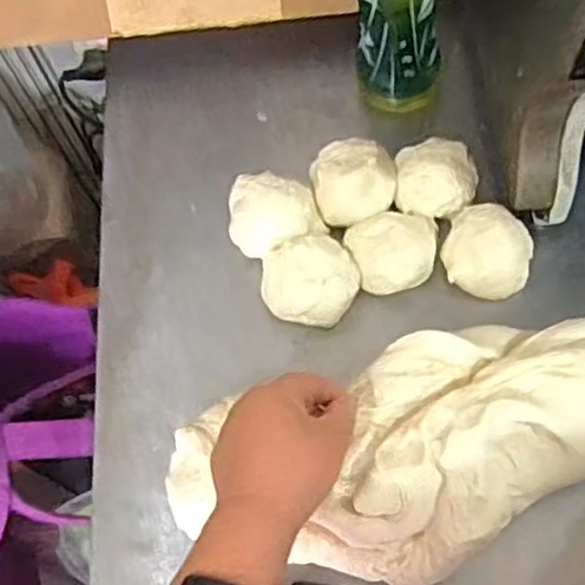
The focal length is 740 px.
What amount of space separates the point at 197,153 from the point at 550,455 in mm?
390

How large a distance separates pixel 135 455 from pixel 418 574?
0.22 m

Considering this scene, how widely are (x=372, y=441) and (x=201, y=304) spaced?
18.5 centimetres

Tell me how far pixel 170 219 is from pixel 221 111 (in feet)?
0.39

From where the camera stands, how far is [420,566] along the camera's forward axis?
44.6 cm

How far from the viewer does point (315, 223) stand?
584 millimetres

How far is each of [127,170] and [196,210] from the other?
0.232ft

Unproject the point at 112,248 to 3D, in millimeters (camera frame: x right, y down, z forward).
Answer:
(-138, -31, 620)

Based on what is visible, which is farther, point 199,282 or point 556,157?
point 199,282

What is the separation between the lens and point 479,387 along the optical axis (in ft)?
1.52

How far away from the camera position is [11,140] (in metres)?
0.97

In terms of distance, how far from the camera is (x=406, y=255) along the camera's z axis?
54.8 cm

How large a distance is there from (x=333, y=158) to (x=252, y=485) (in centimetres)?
29.1

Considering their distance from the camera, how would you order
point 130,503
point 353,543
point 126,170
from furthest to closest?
point 126,170 → point 130,503 → point 353,543

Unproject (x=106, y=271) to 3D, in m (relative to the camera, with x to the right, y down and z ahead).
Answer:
(-0.141, -0.013, 0.610)

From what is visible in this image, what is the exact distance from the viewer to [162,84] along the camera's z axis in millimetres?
703

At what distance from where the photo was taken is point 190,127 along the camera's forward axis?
67.7 cm

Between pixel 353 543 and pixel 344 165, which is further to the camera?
pixel 344 165

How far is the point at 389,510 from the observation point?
0.45m

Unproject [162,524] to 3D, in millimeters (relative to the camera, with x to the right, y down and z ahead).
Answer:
(-89, 162, 517)

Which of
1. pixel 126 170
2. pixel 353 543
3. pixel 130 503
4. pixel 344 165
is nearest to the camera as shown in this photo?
pixel 353 543

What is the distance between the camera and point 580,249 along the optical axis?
1.895ft

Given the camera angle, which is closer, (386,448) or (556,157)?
(386,448)
